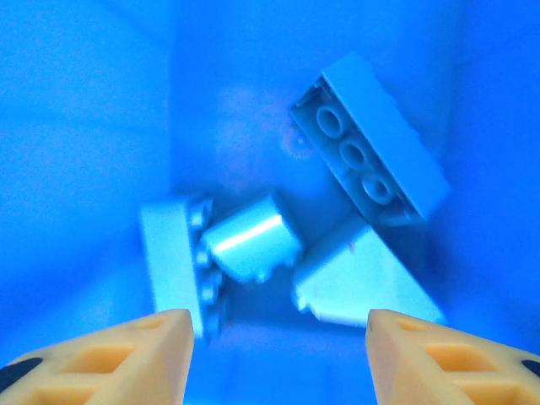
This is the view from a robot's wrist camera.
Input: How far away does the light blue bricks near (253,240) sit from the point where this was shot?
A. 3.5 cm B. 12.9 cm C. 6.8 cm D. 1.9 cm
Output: B
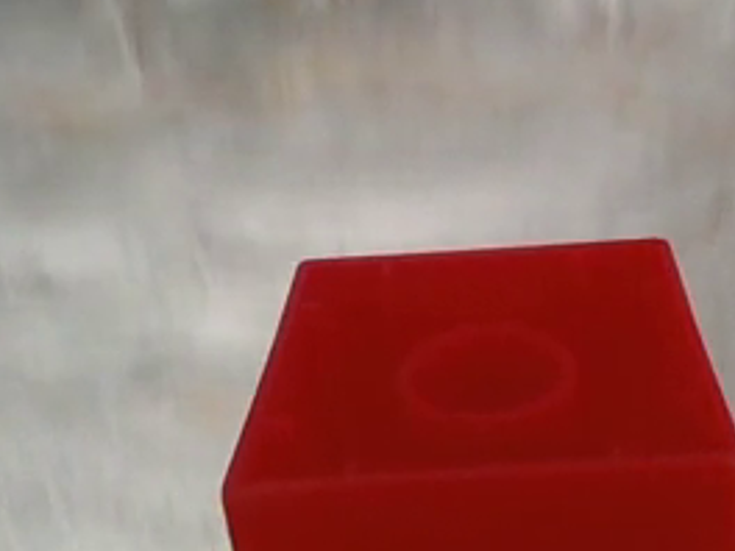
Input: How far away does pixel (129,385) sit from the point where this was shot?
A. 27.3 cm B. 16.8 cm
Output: A
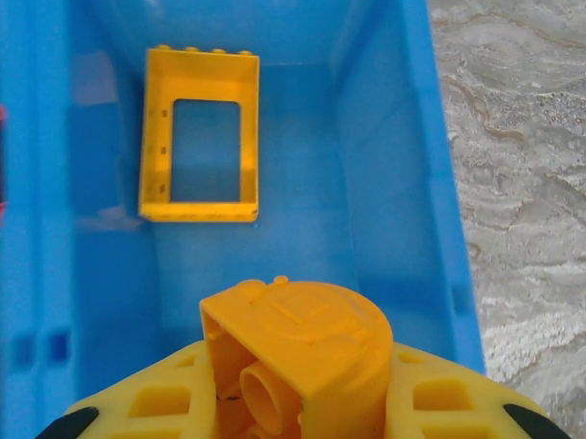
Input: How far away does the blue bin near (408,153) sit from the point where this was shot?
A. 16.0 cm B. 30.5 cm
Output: A
